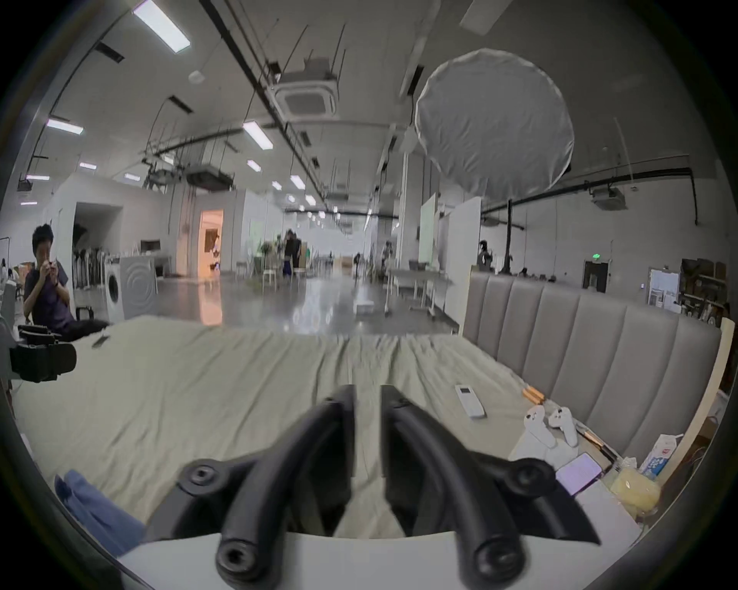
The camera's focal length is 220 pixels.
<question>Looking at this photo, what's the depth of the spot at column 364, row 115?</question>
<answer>4595 millimetres</answer>
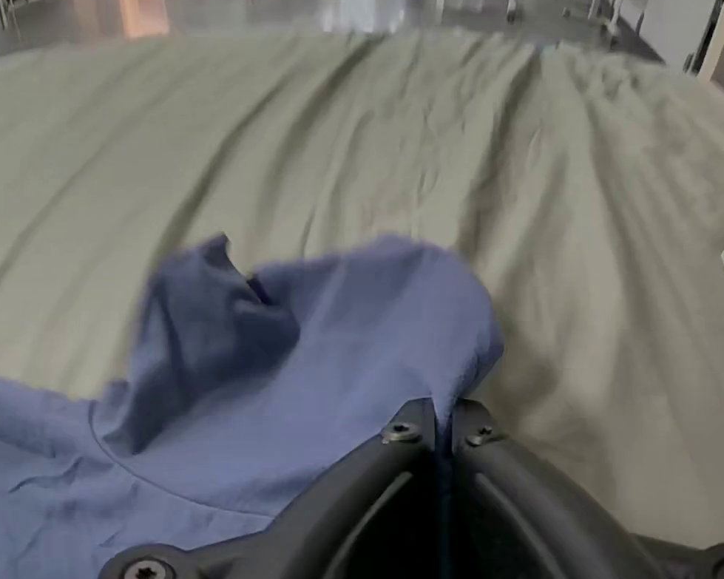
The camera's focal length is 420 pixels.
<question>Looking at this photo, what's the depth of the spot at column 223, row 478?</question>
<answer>169 millimetres</answer>
